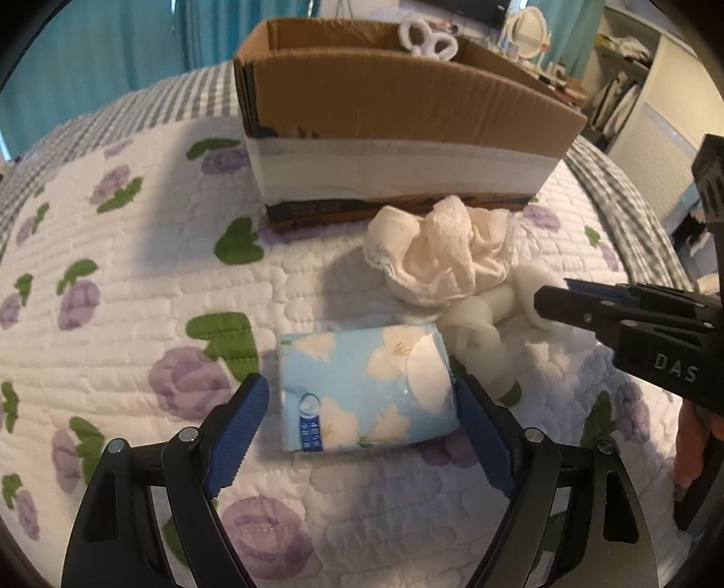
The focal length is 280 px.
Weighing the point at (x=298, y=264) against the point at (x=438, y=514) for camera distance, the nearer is the point at (x=438, y=514).
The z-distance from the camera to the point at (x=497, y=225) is 14.2 centimetres.
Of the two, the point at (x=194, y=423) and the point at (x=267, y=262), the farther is the point at (x=267, y=262).
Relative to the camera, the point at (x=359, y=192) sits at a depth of 14.7 centimetres.
